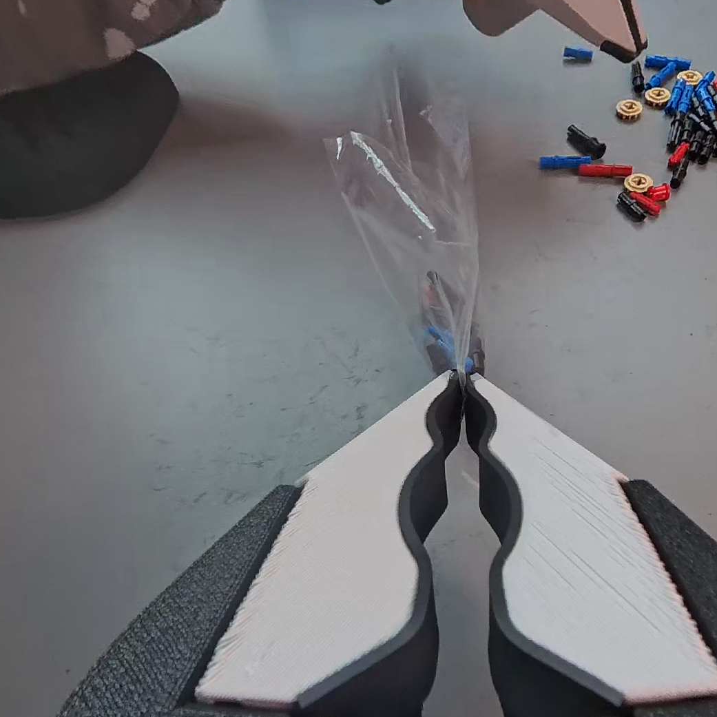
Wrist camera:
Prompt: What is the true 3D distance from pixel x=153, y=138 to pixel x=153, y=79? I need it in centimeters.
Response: The actual distance between pixel x=153, y=138 and pixel x=153, y=79 is close to 4.5 cm.

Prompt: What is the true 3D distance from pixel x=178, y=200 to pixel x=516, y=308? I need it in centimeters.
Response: The actual distance between pixel x=178, y=200 and pixel x=516, y=308 is close to 18.0 cm.

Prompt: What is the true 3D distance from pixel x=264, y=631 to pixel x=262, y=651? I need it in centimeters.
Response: The actual distance between pixel x=264, y=631 and pixel x=262, y=651 is close to 0.3 cm.

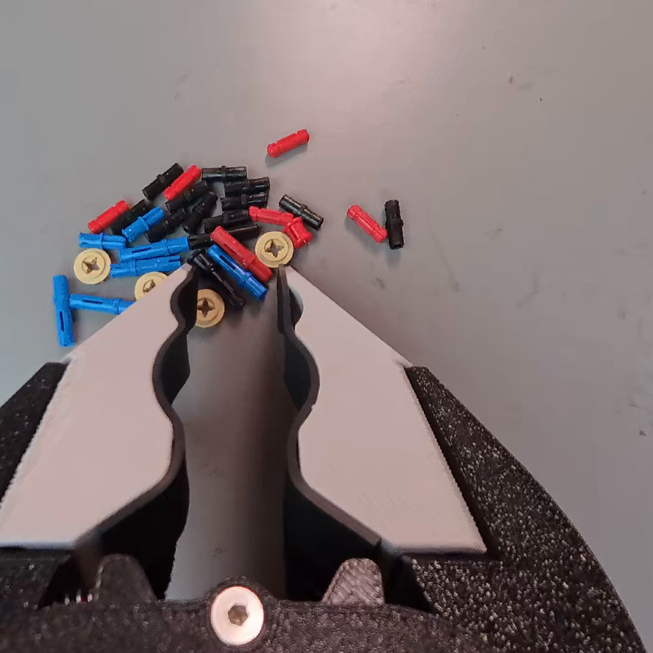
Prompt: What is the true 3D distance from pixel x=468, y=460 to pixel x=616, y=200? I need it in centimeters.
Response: The actual distance between pixel x=468, y=460 and pixel x=616, y=200 is close to 13.6 cm.

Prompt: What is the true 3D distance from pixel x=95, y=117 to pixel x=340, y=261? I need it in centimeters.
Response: The actual distance between pixel x=95, y=117 and pixel x=340, y=261 is close to 10.6 cm.

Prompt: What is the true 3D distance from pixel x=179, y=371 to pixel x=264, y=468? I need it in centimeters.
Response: The actual distance between pixel x=179, y=371 and pixel x=264, y=468 is close to 5.3 cm.

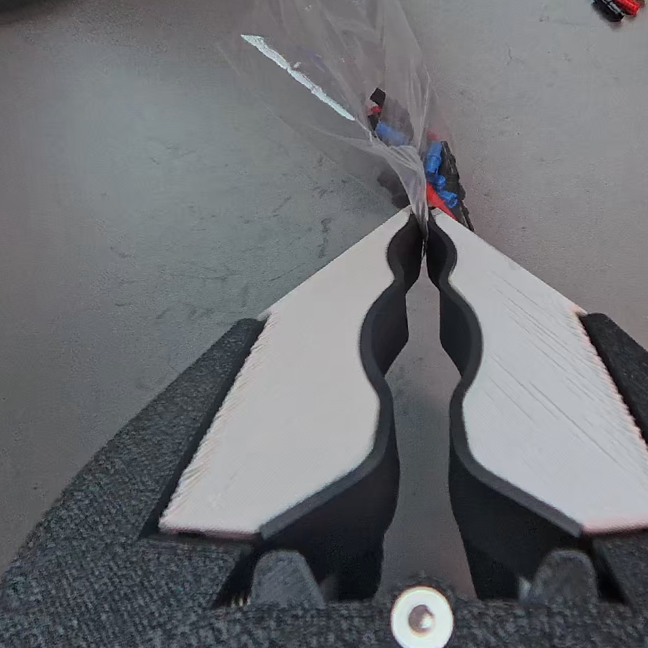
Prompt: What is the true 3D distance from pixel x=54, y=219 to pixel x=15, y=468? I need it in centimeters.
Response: The actual distance between pixel x=54, y=219 and pixel x=15, y=468 is close to 9.0 cm.

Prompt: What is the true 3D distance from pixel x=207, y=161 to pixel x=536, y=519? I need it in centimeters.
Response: The actual distance between pixel x=207, y=161 and pixel x=536, y=519 is close to 19.1 cm.

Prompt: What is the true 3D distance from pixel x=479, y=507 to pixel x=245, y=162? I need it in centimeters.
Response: The actual distance between pixel x=479, y=507 and pixel x=245, y=162 is close to 17.5 cm.

